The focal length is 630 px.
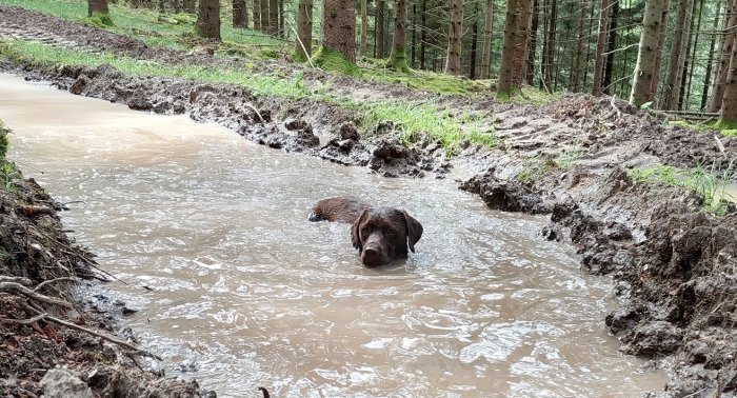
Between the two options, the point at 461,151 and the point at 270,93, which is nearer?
the point at 461,151

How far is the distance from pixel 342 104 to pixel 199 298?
356 inches

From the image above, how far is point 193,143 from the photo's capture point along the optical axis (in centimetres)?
1077

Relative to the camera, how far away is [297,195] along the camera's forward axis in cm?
805

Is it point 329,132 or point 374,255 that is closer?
point 374,255

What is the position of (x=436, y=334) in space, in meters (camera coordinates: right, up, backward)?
(0.45, -0.89, -4.15)

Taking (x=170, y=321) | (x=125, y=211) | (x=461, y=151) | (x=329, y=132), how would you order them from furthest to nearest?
(x=329, y=132) → (x=461, y=151) → (x=125, y=211) → (x=170, y=321)

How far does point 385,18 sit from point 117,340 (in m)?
42.1

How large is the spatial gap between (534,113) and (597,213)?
16.1ft

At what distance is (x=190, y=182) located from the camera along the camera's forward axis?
325 inches

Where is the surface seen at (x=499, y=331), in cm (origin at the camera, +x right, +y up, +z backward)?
(88, -89, -422)

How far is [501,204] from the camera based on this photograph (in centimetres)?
756

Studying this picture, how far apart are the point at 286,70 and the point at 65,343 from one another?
1593 centimetres

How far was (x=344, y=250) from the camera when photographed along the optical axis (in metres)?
6.14

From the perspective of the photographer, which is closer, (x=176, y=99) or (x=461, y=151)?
(x=461, y=151)

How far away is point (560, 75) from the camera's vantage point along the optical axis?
4678 cm

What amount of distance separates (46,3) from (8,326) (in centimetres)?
3958

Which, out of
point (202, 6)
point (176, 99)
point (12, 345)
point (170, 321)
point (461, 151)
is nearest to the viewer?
point (12, 345)

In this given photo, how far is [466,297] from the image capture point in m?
4.84

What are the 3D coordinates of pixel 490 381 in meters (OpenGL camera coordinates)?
(0.68, -1.03, -3.55)

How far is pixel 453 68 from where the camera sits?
85.1 feet

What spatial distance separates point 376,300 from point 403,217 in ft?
4.61

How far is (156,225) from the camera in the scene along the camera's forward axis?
6.32 meters
